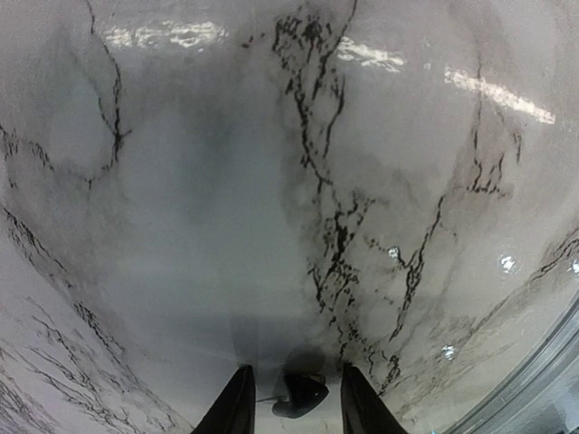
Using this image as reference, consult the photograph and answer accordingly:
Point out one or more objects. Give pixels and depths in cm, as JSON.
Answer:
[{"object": "tiny black earbud", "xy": [300, 396], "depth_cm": 9.0}]

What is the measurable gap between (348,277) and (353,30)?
0.05 m

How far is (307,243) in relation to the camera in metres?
0.07

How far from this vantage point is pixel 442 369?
9.9cm

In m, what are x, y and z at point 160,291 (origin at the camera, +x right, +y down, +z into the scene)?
(-0.034, 0.017, 0.072)

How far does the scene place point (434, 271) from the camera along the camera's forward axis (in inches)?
2.80

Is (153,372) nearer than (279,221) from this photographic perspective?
No

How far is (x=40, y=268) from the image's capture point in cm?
6.8

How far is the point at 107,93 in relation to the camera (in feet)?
0.15

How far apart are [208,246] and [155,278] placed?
0.02 metres

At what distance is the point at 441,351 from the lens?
0.09 meters

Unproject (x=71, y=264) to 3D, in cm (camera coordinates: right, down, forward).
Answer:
(-6.0, 1.1, 6.7)

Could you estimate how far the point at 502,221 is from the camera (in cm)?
6.4

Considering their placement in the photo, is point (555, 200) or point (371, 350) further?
point (371, 350)

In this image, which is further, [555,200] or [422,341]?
[422,341]

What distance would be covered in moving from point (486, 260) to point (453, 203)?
24 millimetres

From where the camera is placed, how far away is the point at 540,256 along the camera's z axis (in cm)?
7.1
